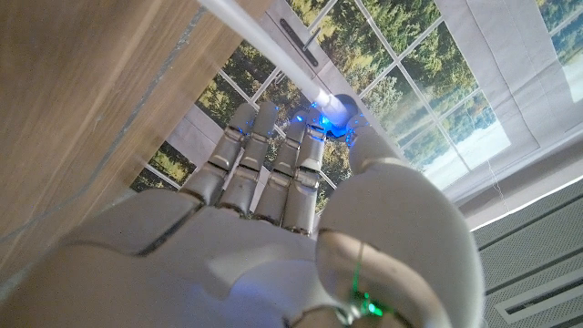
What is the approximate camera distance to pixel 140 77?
24.8cm

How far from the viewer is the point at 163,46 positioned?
0.24 metres

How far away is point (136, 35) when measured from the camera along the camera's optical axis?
0.620 ft

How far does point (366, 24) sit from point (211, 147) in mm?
506

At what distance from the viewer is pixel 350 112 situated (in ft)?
0.43

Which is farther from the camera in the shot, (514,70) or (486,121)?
(486,121)

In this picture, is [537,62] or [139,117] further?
[537,62]

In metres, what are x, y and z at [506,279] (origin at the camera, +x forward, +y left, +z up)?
(1.008, -1.048, -0.494)

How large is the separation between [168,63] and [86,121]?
0.12 m

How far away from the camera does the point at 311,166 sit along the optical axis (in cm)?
12.9

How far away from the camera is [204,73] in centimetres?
43.6

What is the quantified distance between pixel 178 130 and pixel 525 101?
3.068 feet

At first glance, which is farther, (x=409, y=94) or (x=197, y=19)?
(x=409, y=94)

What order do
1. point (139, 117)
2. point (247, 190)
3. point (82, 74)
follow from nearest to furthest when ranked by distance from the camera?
point (247, 190) < point (82, 74) < point (139, 117)

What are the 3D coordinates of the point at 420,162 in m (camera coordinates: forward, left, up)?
(0.610, -0.375, 0.024)

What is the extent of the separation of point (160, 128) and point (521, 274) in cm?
159.2

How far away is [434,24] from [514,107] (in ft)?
1.00

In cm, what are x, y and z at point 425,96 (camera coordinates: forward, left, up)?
(52.9, -34.0, 18.1)

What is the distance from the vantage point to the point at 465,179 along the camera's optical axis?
623 mm

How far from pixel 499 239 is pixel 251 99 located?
1456mm

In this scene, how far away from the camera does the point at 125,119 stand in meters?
0.29

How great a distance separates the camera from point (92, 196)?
1.394ft

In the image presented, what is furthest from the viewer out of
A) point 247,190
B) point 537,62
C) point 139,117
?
point 537,62
